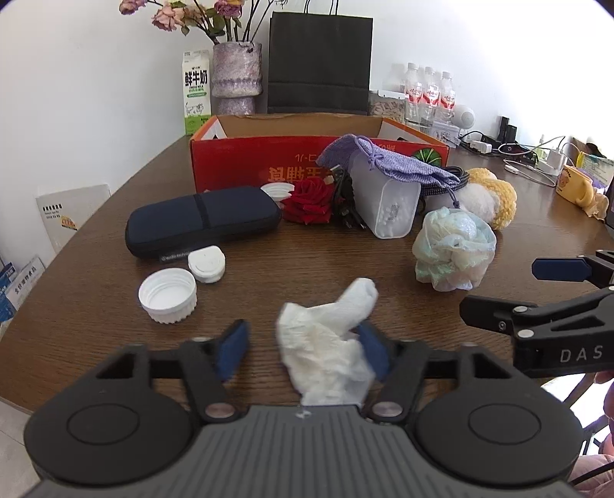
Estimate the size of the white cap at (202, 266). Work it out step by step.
Real size ≈ 2.7 cm
Endpoints: (190, 270), (225, 260)
Size in the image = √((225 - 190)² + (270 - 260)²) = 36 px
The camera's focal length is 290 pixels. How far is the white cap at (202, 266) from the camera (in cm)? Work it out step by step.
Distance from the camera = focal length · real size / size in the image = 290 · 2.7 / 36 = 21.8 cm
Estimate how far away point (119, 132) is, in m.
0.72
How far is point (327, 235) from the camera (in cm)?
26.7
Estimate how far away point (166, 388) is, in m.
0.13
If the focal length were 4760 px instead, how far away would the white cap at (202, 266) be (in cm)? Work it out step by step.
Distance from the camera = focal length · real size / size in the image = 4760 · 2.7 / 36 = 357.0 cm
